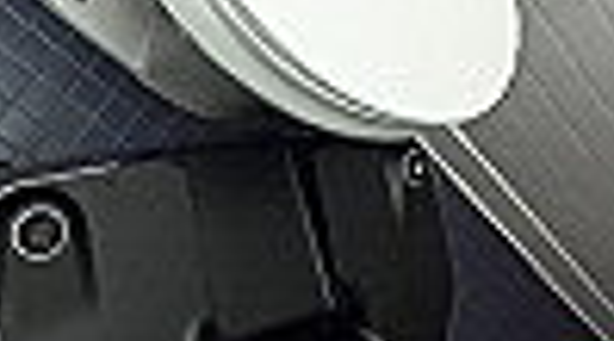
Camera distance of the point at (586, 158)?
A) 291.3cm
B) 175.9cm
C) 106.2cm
C)

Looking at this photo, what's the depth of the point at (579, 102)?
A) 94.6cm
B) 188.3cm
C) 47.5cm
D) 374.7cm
A)

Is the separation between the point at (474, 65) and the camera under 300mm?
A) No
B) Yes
A)

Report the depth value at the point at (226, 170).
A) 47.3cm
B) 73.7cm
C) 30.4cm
B)

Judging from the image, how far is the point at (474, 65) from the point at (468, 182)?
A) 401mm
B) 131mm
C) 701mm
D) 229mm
C)

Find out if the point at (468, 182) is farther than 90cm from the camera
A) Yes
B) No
A)

